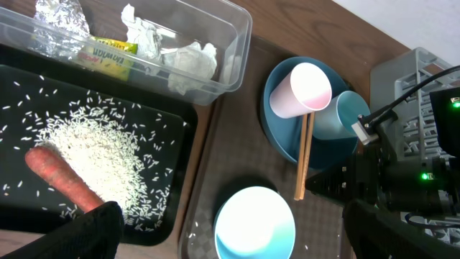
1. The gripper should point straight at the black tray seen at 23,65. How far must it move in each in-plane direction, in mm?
left 264 and up 17
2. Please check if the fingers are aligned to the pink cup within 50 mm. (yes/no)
no
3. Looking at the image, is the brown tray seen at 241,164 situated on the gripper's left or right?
right
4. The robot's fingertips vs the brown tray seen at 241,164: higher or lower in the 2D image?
lower
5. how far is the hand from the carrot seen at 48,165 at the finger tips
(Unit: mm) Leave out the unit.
265
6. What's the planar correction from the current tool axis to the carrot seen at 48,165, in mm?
left 207 and down 79
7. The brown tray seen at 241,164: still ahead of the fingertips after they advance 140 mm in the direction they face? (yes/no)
yes
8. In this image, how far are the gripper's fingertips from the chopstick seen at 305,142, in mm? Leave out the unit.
306
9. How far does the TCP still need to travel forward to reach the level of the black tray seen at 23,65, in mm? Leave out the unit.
228
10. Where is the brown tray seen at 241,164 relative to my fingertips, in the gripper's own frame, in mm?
right 17, down 143 and forward 243
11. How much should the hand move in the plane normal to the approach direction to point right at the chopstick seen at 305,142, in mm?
right 120 and down 112
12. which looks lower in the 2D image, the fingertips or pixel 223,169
the fingertips
